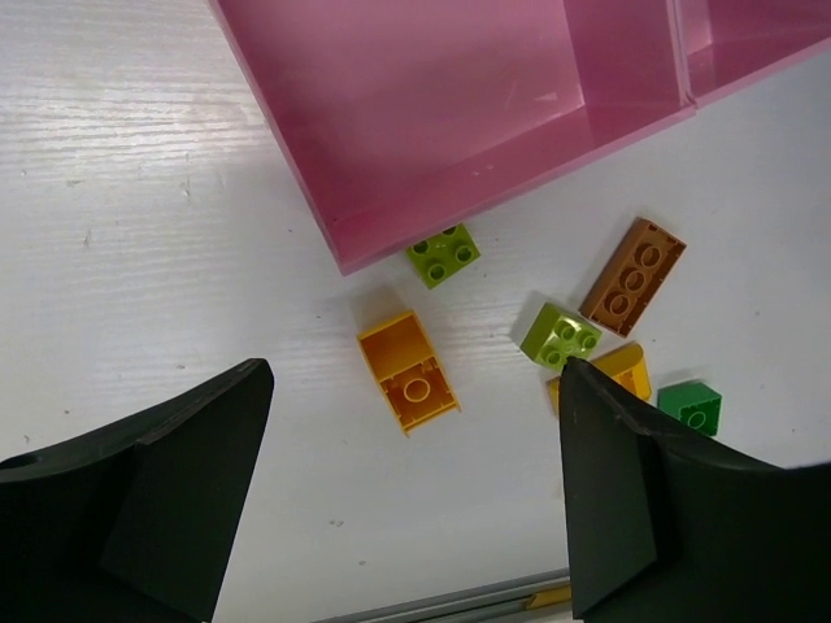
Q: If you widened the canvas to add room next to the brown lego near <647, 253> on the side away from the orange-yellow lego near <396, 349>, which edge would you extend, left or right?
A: right
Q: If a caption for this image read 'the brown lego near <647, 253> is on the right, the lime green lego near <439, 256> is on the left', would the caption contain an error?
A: no
